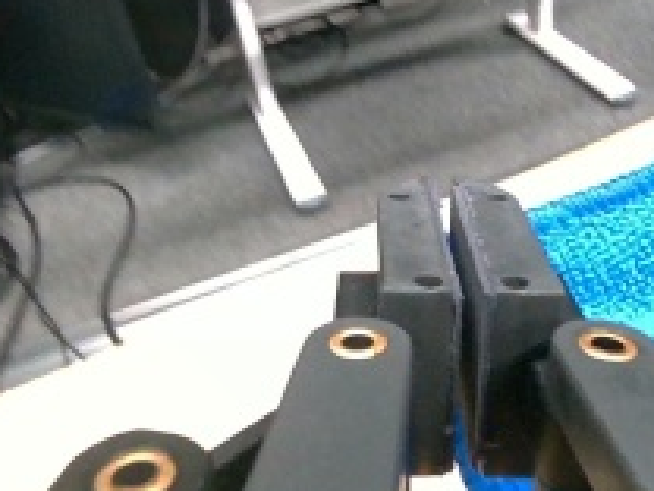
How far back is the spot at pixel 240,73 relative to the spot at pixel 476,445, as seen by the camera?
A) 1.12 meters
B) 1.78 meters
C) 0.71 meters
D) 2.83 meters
B

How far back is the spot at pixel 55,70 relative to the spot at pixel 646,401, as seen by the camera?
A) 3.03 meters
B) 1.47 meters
B

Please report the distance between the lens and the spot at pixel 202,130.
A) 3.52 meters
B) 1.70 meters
B

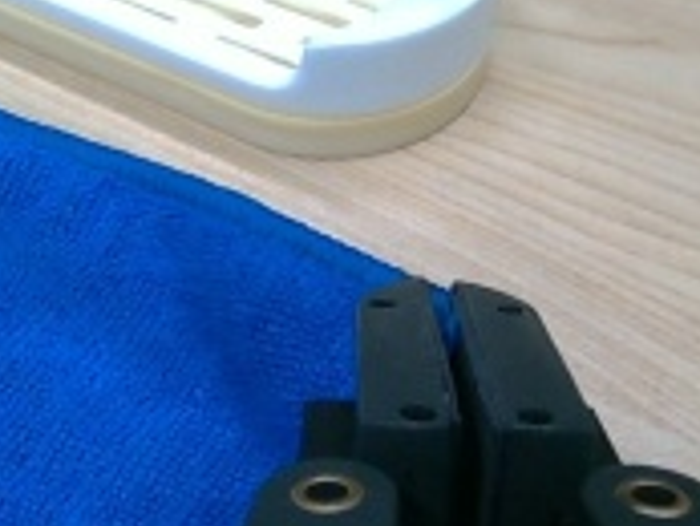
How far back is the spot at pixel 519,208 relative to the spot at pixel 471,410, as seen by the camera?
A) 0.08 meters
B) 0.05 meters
A

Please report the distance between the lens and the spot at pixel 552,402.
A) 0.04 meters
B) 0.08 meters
B

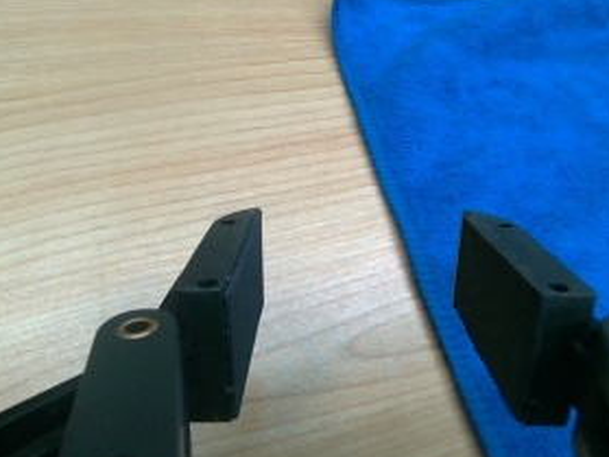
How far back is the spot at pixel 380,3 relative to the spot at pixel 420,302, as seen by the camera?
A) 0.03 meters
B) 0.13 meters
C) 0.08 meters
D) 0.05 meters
C

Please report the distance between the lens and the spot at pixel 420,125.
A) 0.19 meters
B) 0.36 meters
A

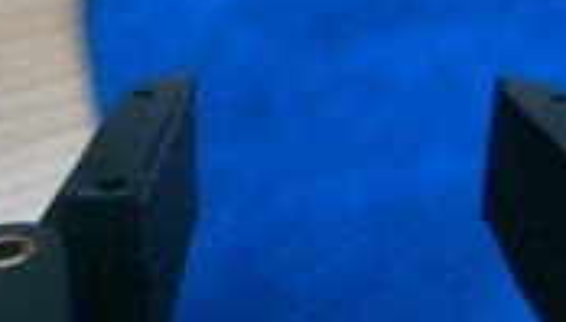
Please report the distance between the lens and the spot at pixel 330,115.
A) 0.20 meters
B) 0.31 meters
A

